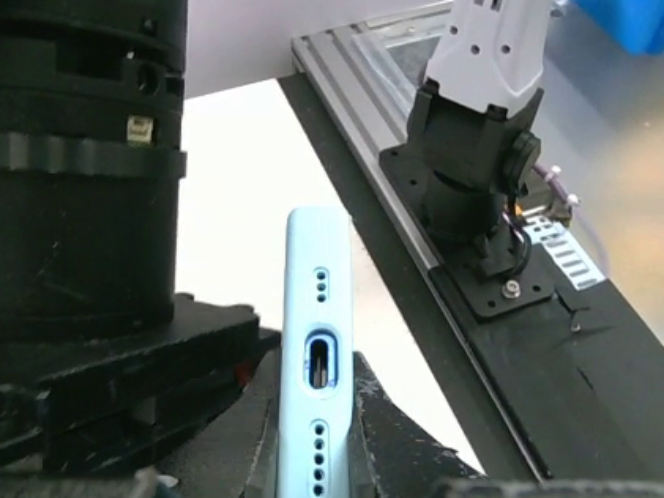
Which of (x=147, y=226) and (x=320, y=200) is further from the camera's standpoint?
(x=320, y=200)

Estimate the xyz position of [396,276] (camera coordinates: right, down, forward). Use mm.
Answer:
(53, 23, 507)

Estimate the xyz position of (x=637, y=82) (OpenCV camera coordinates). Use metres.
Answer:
(0.321, -0.174, 0.664)

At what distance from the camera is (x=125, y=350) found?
112mm

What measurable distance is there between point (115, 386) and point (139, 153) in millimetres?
43

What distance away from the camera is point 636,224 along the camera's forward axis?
540 millimetres

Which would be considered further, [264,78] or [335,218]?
[264,78]

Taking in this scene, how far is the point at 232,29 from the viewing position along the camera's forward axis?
673 millimetres

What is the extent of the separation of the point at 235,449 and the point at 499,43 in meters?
0.35

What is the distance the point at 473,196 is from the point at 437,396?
0.15m

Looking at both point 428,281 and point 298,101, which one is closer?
point 428,281

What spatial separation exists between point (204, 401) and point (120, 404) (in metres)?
0.03

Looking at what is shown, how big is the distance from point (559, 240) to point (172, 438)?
1.484 feet

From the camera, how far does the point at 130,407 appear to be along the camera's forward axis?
0.401 ft

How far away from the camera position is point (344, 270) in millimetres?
115

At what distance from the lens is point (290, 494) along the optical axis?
93 mm

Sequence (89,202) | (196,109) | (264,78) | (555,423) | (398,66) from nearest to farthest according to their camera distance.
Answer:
(89,202)
(555,423)
(196,109)
(398,66)
(264,78)

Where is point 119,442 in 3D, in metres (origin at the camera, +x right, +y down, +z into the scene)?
(-0.043, 0.039, 0.122)

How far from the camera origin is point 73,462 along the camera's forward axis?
110 millimetres

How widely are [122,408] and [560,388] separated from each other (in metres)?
0.38

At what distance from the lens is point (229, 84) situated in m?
0.72

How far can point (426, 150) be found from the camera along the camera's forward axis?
44.5 centimetres

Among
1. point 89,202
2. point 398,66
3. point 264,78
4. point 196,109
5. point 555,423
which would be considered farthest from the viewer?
point 264,78
